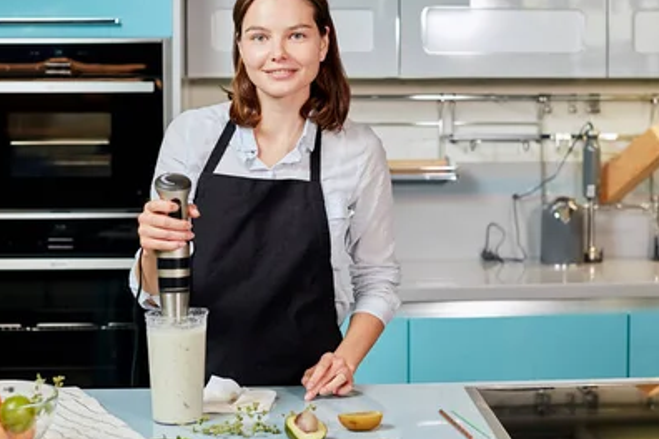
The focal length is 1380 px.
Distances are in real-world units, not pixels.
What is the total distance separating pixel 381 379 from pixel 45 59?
1.31 meters

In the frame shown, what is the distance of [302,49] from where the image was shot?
2505 millimetres

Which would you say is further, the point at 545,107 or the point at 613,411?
the point at 545,107

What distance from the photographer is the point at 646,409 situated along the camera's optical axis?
2.35 metres

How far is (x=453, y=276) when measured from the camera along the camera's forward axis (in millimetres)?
4169

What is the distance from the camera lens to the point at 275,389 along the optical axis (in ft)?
8.02

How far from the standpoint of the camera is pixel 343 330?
3952 millimetres

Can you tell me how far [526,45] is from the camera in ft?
13.6

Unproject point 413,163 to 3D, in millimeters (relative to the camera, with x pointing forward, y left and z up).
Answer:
(4322, -263, 175)

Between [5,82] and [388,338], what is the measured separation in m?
1.30

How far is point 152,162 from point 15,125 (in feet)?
1.30

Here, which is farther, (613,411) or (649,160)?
(649,160)

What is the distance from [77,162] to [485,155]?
137 centimetres

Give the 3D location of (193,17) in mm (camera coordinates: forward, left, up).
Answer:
(4086, 401, 598)

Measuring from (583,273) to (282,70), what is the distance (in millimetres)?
1976

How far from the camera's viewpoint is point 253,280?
8.62ft

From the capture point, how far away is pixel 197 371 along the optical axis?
215cm

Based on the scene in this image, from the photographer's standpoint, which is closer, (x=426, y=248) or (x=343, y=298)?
(x=343, y=298)

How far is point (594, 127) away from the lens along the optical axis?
4.56m

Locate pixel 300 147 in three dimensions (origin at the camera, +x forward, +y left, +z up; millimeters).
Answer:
(2670, 56, 140)

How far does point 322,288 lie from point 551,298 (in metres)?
1.48
